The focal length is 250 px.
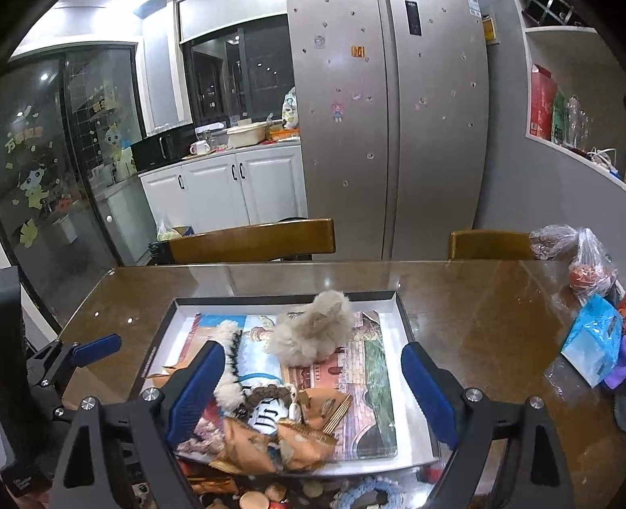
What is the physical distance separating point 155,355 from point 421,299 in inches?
14.91

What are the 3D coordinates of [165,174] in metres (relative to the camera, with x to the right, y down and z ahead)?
(-1.086, -0.610, 1.529)

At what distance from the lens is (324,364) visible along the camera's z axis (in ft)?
0.84

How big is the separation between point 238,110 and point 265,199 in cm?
86.0

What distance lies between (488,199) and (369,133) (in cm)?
69.2

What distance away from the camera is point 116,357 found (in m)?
0.27

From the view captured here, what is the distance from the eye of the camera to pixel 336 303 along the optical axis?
0.22 meters

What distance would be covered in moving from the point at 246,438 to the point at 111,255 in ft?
6.40

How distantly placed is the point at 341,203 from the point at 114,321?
104.8 cm

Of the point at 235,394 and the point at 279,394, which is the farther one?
the point at 279,394

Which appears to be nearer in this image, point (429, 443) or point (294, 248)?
point (429, 443)

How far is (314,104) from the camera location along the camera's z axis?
3.015 ft

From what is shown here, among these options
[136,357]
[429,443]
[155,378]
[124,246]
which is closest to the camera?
[429,443]

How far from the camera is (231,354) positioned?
0.24m

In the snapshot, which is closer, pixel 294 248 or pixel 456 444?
pixel 456 444

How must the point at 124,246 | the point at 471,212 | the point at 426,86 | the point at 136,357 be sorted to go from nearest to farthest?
the point at 136,357 < the point at 426,86 < the point at 471,212 < the point at 124,246

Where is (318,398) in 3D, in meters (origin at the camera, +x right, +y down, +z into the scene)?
(0.004, 0.121, 0.182)

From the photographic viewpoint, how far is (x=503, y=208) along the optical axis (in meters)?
0.90

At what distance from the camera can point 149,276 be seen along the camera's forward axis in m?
0.45

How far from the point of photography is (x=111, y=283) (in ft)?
1.43

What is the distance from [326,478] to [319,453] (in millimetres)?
23

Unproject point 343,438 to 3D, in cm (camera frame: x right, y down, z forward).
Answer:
(2.9, 16.8, 18.0)

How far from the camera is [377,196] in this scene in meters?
1.14
